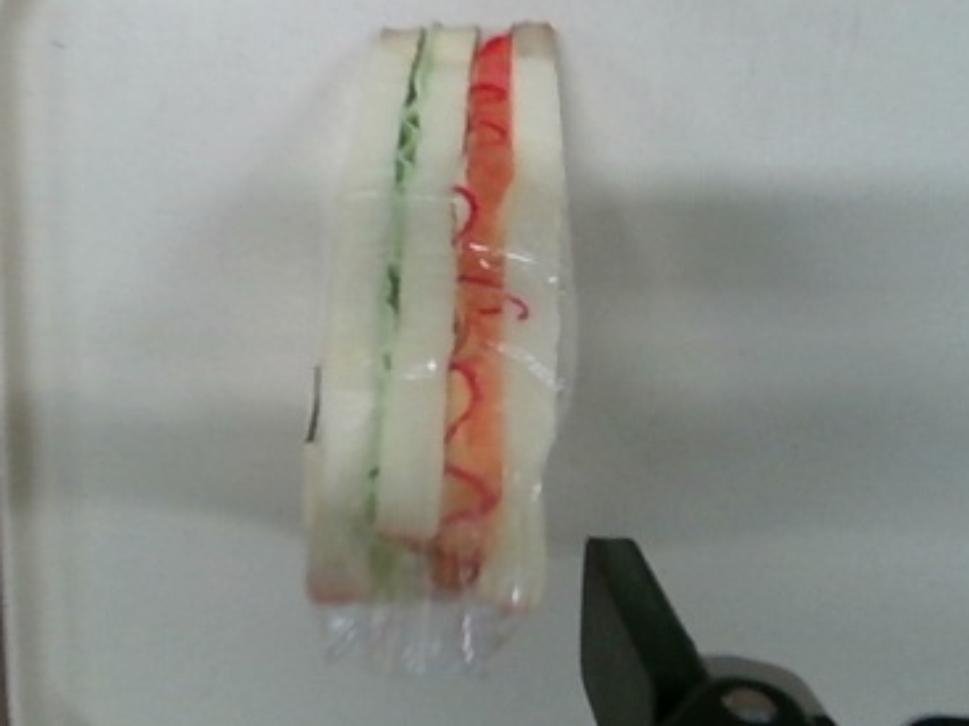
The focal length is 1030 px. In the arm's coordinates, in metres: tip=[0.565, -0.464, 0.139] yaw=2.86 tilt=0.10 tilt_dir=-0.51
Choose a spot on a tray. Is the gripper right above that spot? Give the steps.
Tray: at (833, 104)
Spot straight below the gripper: (324, 455)
Offset right in the picture: about 0.125 m
Offset up in the picture: about 0.066 m
Picture right, in the arm's axes = (cos(yaw), sin(yaw)) = (cos(2.86), sin(2.86)) = (-0.961, 0.278)
Picture up, in the arm's axes = (-sin(yaw), cos(yaw)) = (-0.278, -0.961)
Move = offset right * picture right + offset up * picture up = 0.125 * (-0.961, 0.278) + 0.066 * (-0.278, -0.961) = (-0.138, -0.029) m
Target = tip + move = (0.565, -0.464) + (-0.138, -0.029) = (0.427, -0.493) m
Length of the move = sqrt((-0.138)^2 + (-0.029)^2) = 0.141 m
Lined up (within 0.02 m)? 0.141 >= 0.02, so no
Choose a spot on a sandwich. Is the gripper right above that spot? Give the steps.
Sandwich: at (436, 341)
Spot straight below the gripper: (324, 455)
Offset right in the picture: about 0.022 m
Offset up in the picture: about 0.021 m
Picture right, in the arm's axes = (cos(yaw), sin(yaw)) = (cos(2.86), sin(2.86)) = (-0.961, 0.278)
Picture up, in the arm's axes = (-sin(yaw), cos(yaw)) = (-0.278, -0.961)
Move = offset right * picture right + offset up * picture up = 0.022 * (-0.961, 0.278) + 0.021 * (-0.278, -0.961) = (-0.027, -0.014) m
Target = tip + move = (0.565, -0.464) + (-0.027, -0.014) = (0.538, -0.478) m
Length of the move = sqrt((-0.027)^2 + (-0.014)^2) = 0.030 m
Lined up (within 0.02 m)? 0.030 >= 0.02, so no
